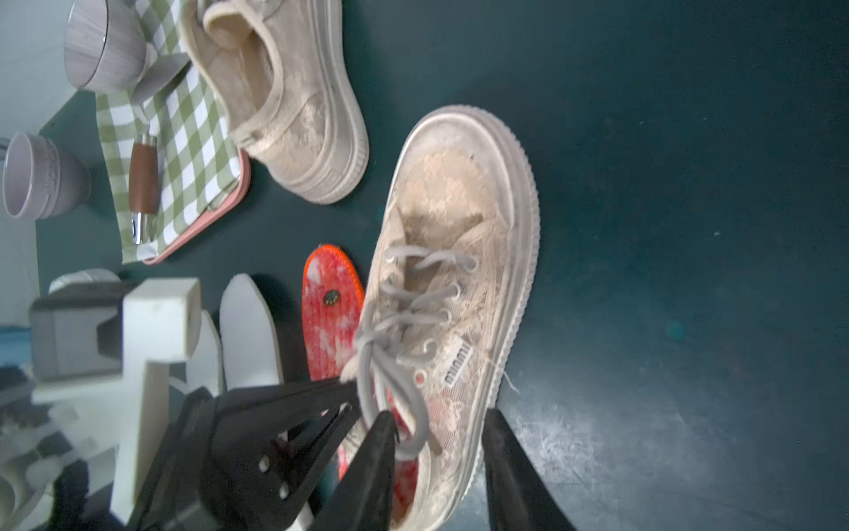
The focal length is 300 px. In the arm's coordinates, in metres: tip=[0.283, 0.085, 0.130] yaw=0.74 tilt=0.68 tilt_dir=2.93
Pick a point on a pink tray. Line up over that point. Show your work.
Pink tray: at (198, 224)
Where the gripper would land: (490, 368)
Offset right in the image ≈ -0.337 m
Offset up in the image ≈ 0.105 m
Image right, in the arm's axes = (cos(yaw), sin(yaw)) = (cos(0.74), sin(0.74)) = (0.738, 0.674)
Image up, in the arm's axes = (-sin(yaw), cos(yaw)) = (-0.674, 0.738)
Move = offset right × image right + offset up × image up = -0.337 × (0.738, 0.674) + 0.105 × (-0.674, 0.738) = (-0.319, -0.150) m
Target = tip + move = (0.283, 0.085) + (-0.319, -0.150) = (-0.036, -0.065) m
Distance to move = √((-0.319)² + (-0.150)²) = 0.353 m
Lined up before the move (within 0.02 m)? 0.353 ≥ 0.02, so no
